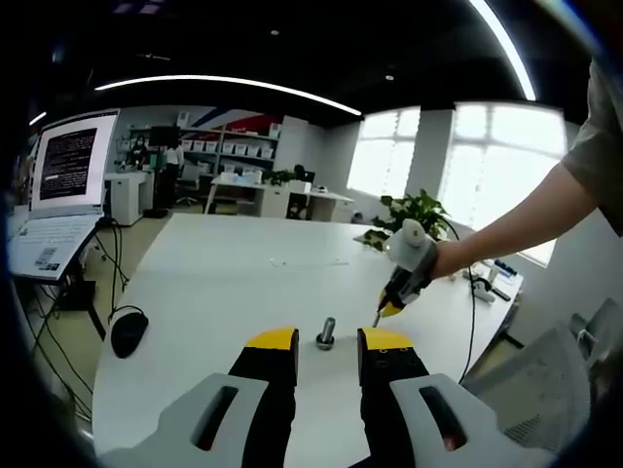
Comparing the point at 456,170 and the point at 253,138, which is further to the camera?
the point at 253,138

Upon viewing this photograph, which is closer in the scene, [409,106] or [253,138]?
[409,106]

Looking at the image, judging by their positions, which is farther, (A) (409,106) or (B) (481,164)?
(A) (409,106)

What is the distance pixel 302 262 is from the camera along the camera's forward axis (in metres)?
0.727

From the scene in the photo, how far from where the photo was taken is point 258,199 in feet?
11.298

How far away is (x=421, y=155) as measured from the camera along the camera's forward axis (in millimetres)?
2642

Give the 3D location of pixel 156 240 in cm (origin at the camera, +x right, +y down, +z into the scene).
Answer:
(-64.1, 1.0, 58.7)

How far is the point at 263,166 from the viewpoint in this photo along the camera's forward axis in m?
5.277

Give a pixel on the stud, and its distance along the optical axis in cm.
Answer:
(325,333), 35.6 cm

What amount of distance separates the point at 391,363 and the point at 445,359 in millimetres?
434

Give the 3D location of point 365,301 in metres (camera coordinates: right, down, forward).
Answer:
(0.114, 0.181, 0.557)

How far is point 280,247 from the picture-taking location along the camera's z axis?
827mm

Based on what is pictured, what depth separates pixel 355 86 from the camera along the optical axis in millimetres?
3199

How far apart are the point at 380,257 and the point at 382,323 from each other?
0.508m

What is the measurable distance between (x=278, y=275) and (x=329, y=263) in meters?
0.230

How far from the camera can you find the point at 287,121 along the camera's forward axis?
17.242 feet

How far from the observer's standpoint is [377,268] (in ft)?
2.664

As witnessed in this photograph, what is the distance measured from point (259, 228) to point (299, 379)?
81.9cm
